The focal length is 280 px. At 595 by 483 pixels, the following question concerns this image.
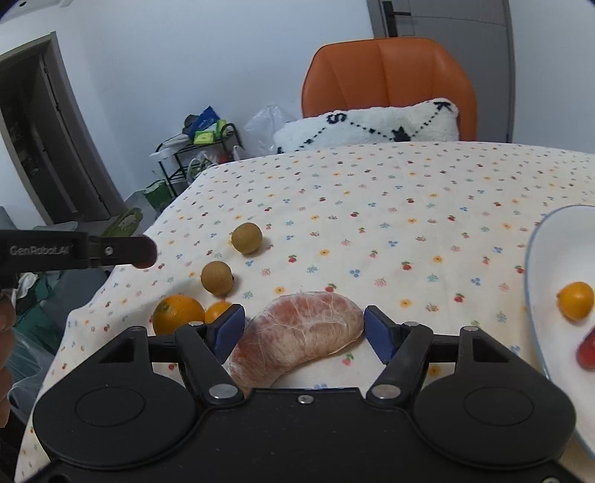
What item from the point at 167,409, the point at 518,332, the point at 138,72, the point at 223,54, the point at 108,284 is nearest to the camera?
the point at 167,409

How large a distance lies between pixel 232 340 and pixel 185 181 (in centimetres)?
223.2

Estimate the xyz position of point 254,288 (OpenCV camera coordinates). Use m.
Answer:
(-0.039, 0.033, 0.209)

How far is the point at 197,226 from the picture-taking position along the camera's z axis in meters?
0.30

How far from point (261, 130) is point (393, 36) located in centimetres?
97.6

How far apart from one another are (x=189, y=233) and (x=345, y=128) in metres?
0.47

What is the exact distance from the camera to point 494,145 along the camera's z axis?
1.035ft

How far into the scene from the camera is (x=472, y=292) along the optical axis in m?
0.16

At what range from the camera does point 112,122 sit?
1.90 meters

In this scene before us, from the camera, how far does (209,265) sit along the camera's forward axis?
0.21m

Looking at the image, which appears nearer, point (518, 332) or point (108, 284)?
point (518, 332)

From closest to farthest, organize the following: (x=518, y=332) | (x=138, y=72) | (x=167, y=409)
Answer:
(x=167, y=409), (x=518, y=332), (x=138, y=72)

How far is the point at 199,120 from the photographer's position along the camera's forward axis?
1677 millimetres

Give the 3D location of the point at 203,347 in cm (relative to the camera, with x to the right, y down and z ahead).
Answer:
(-3.1, 3.1, 7.7)

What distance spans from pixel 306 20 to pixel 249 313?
5.654 ft

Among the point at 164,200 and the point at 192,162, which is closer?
the point at 192,162

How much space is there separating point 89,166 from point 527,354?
3.02 m

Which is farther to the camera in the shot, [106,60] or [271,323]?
[106,60]

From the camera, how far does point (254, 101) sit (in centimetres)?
165.9

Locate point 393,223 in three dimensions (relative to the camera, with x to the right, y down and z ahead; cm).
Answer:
(7.6, -1.9, 23.3)

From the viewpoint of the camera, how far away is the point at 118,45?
54.98 inches

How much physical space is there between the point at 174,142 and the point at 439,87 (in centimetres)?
175.2

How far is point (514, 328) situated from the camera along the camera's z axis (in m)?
0.13
